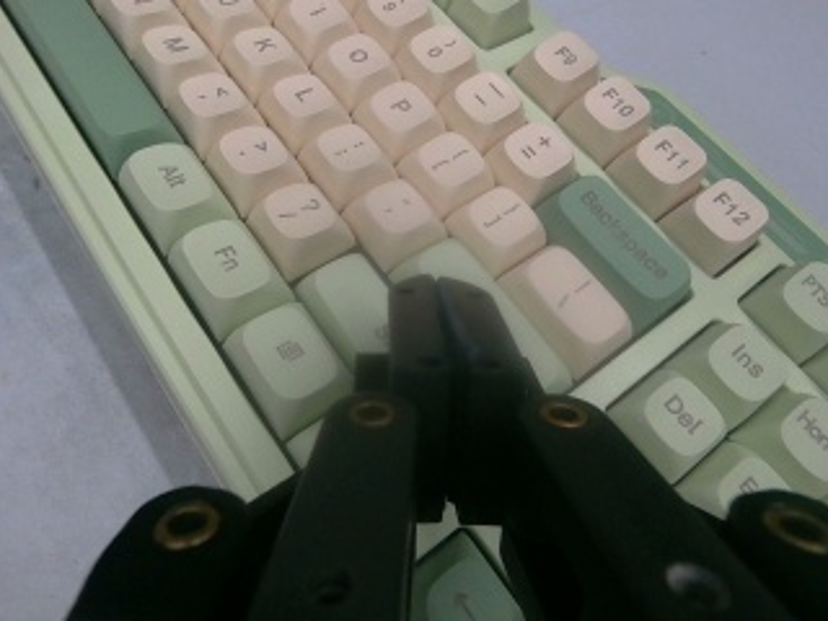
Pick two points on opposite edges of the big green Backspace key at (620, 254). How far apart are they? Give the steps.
True size ≈ 3.5 cm
Edge pixels: (563, 190), (669, 310)
Size in pixels = √((669 - 563)² + (310 - 190)²) = 160 px
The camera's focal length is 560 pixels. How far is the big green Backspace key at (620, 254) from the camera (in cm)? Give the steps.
Depth = focal length × true size / size in pixels = 560 × 3.5 / 160 = 12.2 cm
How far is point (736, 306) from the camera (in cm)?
12.8
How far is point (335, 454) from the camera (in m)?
0.065
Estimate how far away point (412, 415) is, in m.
0.071
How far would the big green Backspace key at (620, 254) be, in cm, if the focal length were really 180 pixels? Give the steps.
Depth = focal length × true size / size in pixels = 180 × 3.5 / 160 = 3.9 cm
